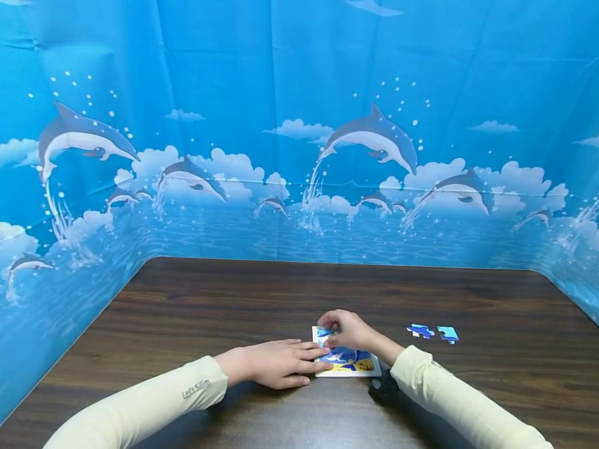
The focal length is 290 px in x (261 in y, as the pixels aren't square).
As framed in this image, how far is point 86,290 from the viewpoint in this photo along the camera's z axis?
0.59m

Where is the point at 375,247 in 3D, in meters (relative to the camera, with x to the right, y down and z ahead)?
(0.185, 0.062, 0.723)

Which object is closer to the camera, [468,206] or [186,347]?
[186,347]

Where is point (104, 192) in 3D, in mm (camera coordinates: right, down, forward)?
(-404, -74, 607)

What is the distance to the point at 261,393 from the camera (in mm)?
464

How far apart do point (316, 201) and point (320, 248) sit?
0.486ft

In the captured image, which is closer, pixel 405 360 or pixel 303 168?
pixel 405 360

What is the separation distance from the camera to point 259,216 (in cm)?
69.6

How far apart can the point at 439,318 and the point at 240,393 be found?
0.40 m

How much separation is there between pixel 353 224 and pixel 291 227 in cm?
14.5

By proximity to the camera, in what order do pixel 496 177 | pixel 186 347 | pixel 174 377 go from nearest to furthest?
pixel 174 377
pixel 186 347
pixel 496 177

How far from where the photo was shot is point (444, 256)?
726 millimetres

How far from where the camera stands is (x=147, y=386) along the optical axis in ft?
1.14

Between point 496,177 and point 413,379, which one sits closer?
point 413,379

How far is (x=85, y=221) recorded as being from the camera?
1.860ft

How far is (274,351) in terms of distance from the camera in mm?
457

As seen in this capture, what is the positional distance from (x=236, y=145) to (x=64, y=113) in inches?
11.69

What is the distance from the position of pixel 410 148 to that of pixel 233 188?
14.96 inches

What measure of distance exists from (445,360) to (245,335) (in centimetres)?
35.8

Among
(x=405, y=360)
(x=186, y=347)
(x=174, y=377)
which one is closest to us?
(x=174, y=377)

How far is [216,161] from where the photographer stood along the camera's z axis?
2.051 feet

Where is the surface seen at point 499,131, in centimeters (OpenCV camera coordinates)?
(36.5, -19.1, 54.2)

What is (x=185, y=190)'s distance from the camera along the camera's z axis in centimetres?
67.3
